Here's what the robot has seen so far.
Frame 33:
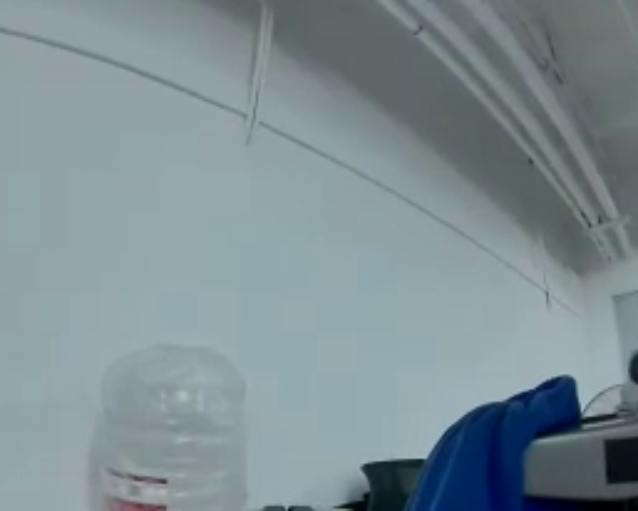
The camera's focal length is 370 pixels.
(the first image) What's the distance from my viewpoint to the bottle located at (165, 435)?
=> About 0.46 metres.
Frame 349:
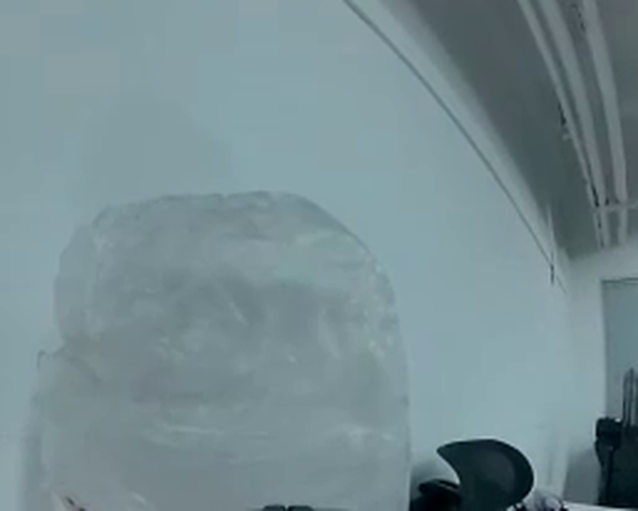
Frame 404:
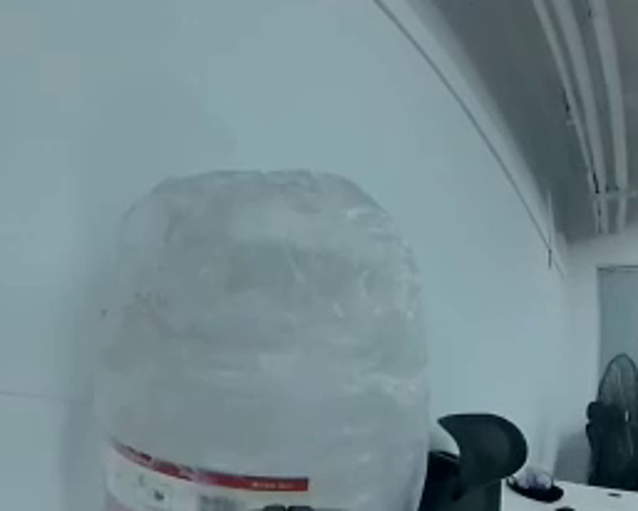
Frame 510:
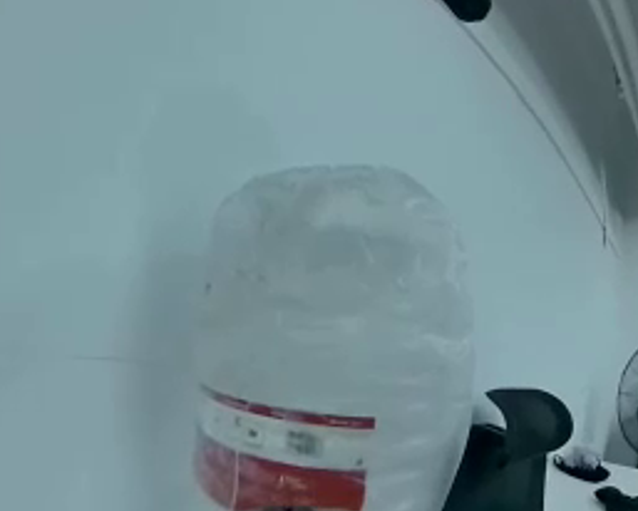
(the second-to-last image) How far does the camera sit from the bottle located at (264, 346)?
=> About 0.19 metres.
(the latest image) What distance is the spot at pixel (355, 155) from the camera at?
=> About 0.63 metres.
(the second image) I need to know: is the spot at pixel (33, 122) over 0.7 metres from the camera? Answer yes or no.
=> No.
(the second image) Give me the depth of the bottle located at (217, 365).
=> About 0.16 metres.
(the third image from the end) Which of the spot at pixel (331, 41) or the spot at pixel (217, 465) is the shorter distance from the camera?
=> The spot at pixel (217, 465).
